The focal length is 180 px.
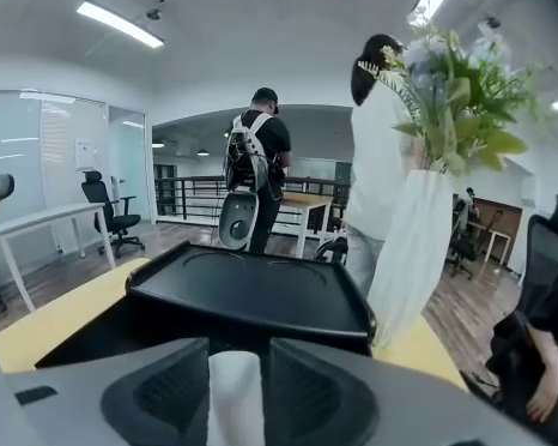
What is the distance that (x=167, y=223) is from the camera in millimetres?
3222

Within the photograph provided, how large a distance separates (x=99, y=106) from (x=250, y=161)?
2980 mm

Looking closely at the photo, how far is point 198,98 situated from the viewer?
2.749 m

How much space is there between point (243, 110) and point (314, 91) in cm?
116.2

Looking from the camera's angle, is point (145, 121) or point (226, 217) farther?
point (145, 121)

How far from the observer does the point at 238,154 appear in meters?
1.160

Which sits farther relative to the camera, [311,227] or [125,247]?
[311,227]

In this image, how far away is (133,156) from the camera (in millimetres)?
2646

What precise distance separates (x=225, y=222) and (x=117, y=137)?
2.961 metres

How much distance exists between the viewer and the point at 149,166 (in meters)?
2.991

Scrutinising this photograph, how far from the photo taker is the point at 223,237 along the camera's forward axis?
1.276 m

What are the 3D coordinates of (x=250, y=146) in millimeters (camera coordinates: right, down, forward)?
(-168, -497, 1141)

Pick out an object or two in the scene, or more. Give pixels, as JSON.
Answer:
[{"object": "small white cylinder", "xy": [236, 420]}, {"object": "black lid", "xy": [249, 287]}]

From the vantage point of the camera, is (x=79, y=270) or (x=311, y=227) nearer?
(x=79, y=270)

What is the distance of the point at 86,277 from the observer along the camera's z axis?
1.143 m

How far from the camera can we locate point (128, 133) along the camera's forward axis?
2.466 m

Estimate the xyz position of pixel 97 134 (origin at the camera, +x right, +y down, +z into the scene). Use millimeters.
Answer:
(-2670, -1525, 1830)

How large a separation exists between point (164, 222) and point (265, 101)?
321.1 centimetres
